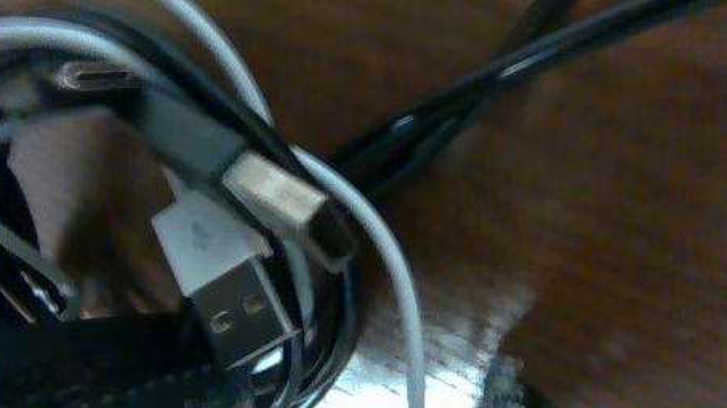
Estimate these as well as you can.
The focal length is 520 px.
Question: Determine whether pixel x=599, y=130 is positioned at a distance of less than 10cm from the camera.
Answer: Yes.

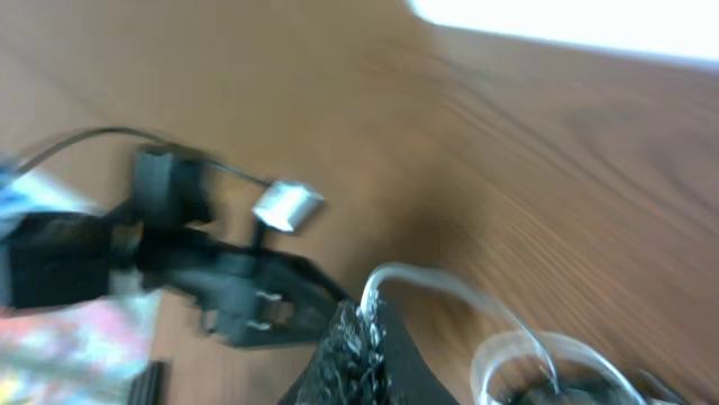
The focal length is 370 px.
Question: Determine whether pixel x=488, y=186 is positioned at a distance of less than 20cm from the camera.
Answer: No.

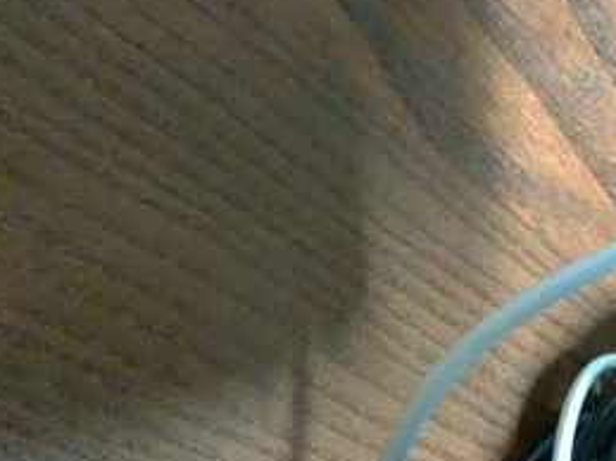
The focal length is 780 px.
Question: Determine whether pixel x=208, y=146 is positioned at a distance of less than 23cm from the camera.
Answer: Yes.

